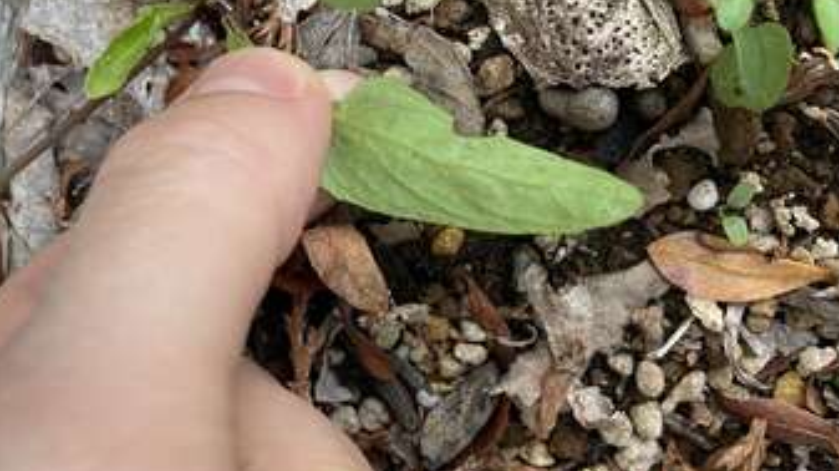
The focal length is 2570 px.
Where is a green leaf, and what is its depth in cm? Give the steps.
Location: (459, 170)
Edge pixels: (334, 138), (631, 215)
Apparent size = √((631 - 334)² + (215 - 138)²) = 307 px
True size ≈ 4.2 cm
Distance = focal length × true size / apparent size = 2570 × 4.2 / 307 = 35.2 cm
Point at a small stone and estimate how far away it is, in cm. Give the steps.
Location: (581, 108)
Edge pixels: (539, 100), (618, 113)
Apparent size = √((618 - 539)² + (113 - 100)²) = 80 px
True size ≈ 1.2 cm
Distance = focal length × true size / apparent size = 2570 × 1.2 / 80 = 38.5 cm
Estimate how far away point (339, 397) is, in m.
0.393
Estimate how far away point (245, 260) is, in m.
0.317
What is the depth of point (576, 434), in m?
0.389
